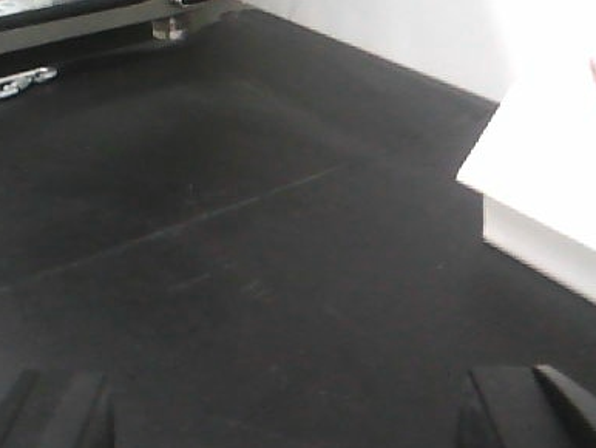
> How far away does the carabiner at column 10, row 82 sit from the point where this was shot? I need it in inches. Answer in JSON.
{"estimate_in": 33.4}
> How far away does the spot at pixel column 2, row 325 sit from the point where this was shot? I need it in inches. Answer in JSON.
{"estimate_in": 19.3}
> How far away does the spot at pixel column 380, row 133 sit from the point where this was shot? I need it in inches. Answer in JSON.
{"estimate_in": 29.1}
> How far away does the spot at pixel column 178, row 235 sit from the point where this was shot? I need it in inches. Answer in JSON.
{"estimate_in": 22.9}
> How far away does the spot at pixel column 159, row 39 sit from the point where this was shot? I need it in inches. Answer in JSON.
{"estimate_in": 38.9}
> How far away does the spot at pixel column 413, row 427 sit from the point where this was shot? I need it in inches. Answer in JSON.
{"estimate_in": 16.3}
